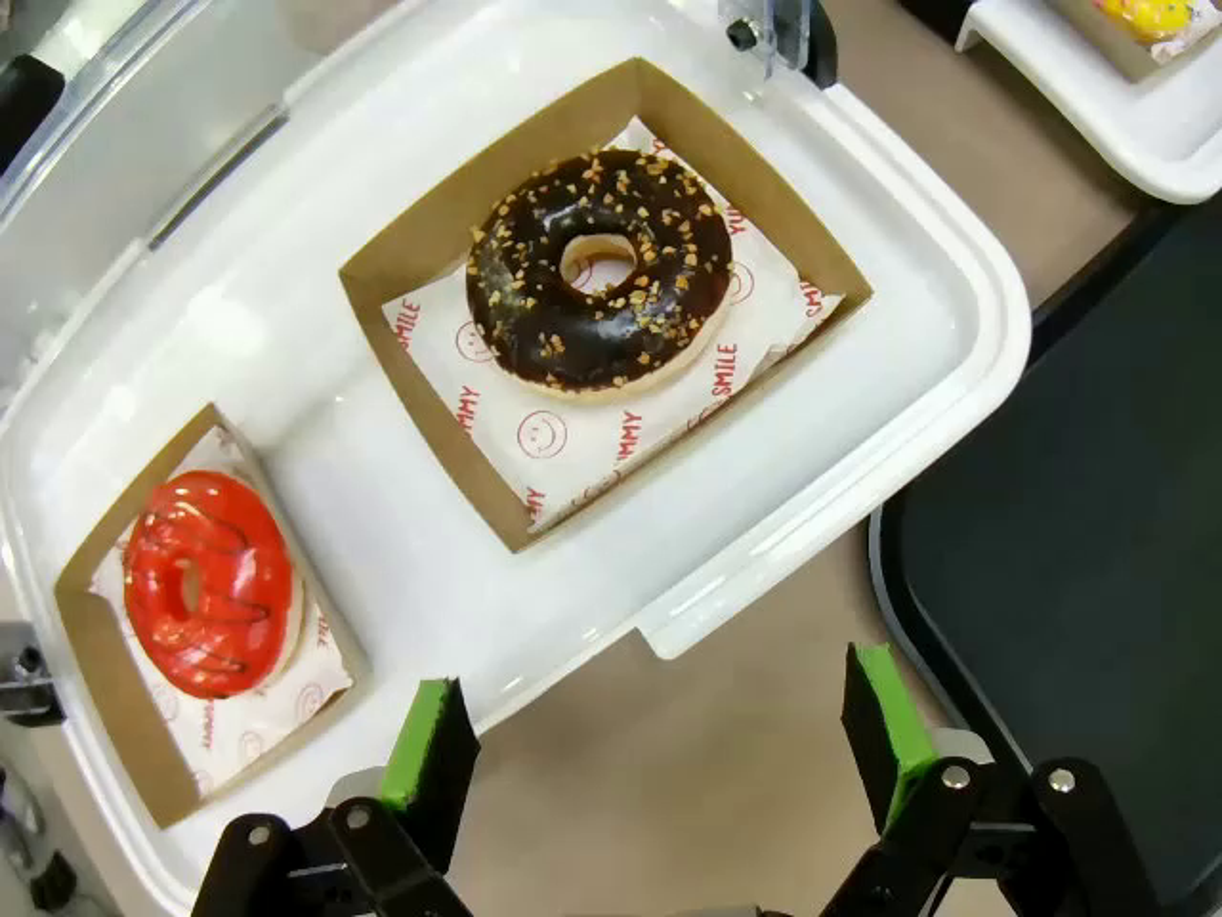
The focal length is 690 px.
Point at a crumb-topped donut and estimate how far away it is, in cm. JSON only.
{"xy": [569, 342], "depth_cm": 21.4}
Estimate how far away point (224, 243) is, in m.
0.29
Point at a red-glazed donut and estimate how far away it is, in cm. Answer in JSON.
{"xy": [205, 535], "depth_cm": 23.2}
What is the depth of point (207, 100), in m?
0.24
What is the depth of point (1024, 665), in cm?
21.8
